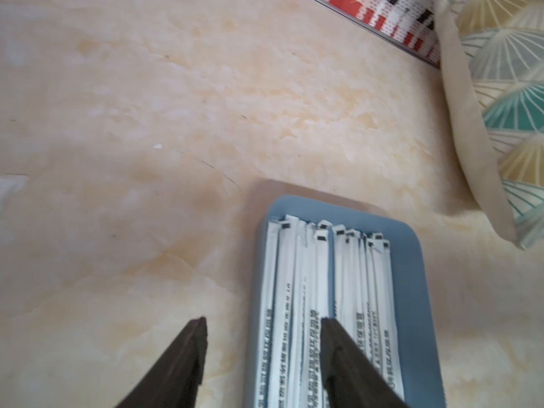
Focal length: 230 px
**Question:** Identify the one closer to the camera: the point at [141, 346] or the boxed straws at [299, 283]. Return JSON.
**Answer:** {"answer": "point at [141, 346]"}

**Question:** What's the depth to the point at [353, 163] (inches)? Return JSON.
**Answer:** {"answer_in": 12.1}

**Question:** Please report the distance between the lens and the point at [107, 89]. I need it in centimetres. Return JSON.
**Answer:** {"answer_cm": 19.9}

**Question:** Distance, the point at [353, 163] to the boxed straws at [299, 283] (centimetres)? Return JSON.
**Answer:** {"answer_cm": 17.0}

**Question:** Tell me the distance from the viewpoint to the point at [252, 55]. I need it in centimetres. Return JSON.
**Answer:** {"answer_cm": 28.6}

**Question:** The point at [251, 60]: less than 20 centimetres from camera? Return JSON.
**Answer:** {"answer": false}

